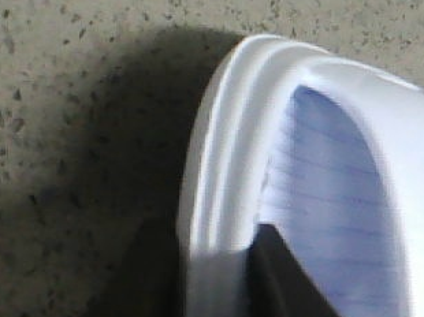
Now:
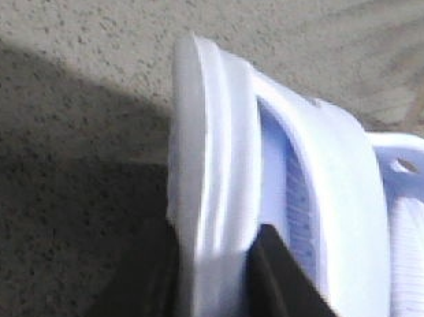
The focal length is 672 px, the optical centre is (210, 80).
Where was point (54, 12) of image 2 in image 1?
out of view
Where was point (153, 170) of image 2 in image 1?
hidden
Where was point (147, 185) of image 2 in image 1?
hidden
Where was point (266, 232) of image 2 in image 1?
on the gripper
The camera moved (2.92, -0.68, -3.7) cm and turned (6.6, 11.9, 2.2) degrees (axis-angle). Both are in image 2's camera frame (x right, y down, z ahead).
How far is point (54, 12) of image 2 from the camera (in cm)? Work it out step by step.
In image 1: out of view, so can't triangulate
Depth ≈ 25.5 cm
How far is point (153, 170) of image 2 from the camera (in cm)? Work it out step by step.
In image 1: hidden, so can't triangulate
Depth ≈ 28.1 cm
